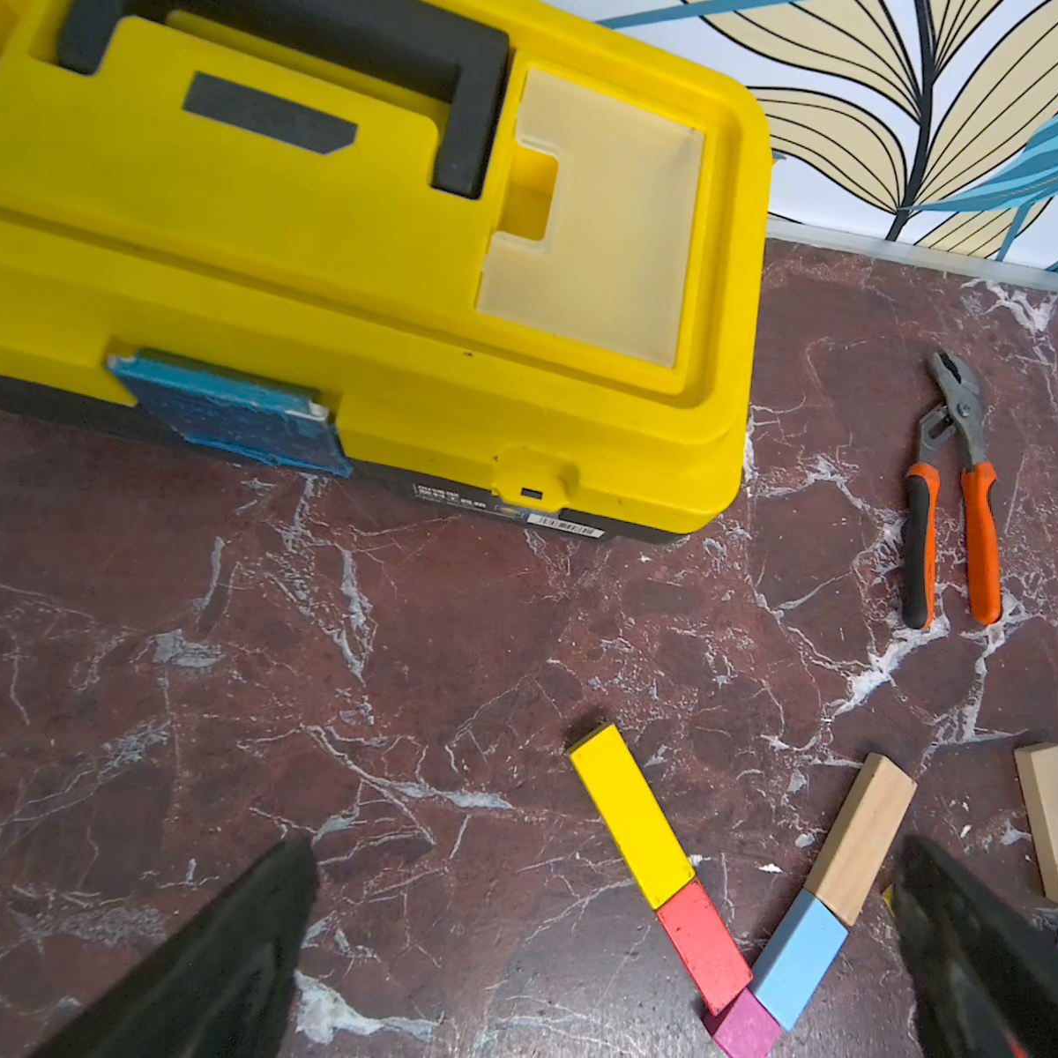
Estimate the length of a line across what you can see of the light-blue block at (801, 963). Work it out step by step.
Real span ≈ 3.5 cm
Edge pixels: (768, 943), (822, 976)
Apparent span = √((822 − 768)² + (976 − 943)²) = 63 px
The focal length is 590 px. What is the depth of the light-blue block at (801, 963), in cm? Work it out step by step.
Distance = focal length × real span ÷ apparent span = 590 × 3.5 ÷ 63 = 32.8 cm
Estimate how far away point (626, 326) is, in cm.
20.2
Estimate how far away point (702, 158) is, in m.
0.223
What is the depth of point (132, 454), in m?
0.319
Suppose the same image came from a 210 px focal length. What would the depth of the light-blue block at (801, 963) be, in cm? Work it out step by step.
Distance = focal length × real span ÷ apparent span = 210 × 3.5 ÷ 63 = 11.7 cm
